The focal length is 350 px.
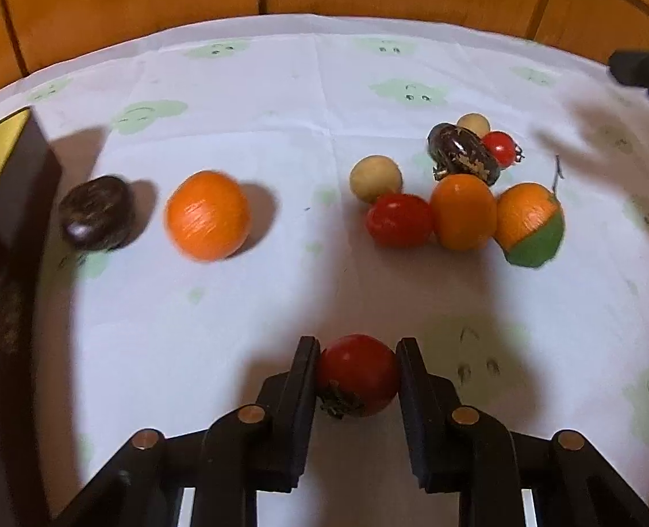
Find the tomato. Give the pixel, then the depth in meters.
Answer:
(357, 373), 0.100 meters

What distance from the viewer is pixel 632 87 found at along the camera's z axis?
0.343ft

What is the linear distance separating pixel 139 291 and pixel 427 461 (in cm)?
13.4

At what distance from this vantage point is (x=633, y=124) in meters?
0.287

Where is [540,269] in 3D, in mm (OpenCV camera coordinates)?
(114, 4, 161)

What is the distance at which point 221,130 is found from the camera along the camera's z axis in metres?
0.208

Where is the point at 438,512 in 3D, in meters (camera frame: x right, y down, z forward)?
(0.039, 0.090, 0.099)

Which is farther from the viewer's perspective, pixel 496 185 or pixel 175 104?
pixel 175 104

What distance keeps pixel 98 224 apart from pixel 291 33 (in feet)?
0.933

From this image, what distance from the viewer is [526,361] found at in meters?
0.133

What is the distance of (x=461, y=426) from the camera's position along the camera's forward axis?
0.227 ft

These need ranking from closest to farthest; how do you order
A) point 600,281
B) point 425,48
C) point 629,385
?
point 629,385
point 600,281
point 425,48

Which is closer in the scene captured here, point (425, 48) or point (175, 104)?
point (175, 104)

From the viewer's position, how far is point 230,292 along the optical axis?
146 mm

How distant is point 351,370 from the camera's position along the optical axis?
10.0cm

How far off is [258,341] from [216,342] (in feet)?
0.057

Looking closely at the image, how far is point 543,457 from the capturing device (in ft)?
0.198

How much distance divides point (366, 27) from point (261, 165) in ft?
0.861
